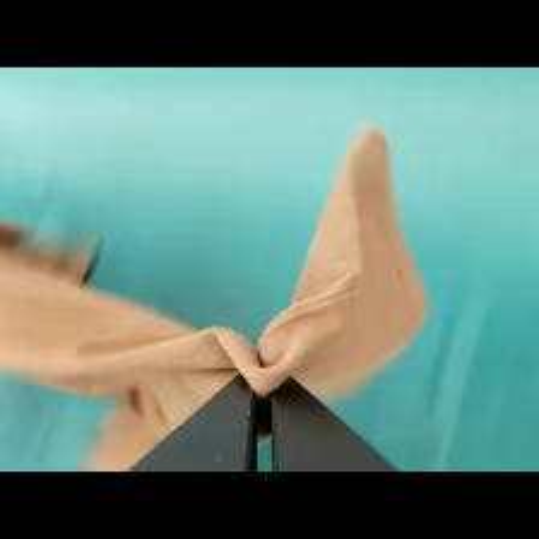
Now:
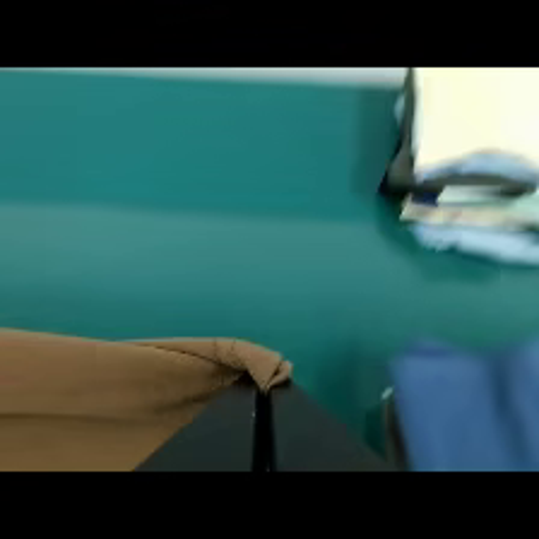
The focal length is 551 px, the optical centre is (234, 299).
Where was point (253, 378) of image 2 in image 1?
on the gripper
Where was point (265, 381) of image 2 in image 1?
on the gripper
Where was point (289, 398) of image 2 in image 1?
on the gripper
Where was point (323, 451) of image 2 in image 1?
on the gripper
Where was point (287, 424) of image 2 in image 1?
on the gripper
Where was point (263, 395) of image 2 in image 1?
on the gripper
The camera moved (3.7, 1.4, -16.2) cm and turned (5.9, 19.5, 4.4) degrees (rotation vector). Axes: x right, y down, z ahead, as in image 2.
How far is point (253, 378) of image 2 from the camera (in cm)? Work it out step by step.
Same point in image 1: it moves with the camera, so can't triangulate
Depth ~ 15.4 cm
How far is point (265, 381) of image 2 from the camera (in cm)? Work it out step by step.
Same point in image 1: it moves with the camera, so can't triangulate
Depth ~ 15.2 cm
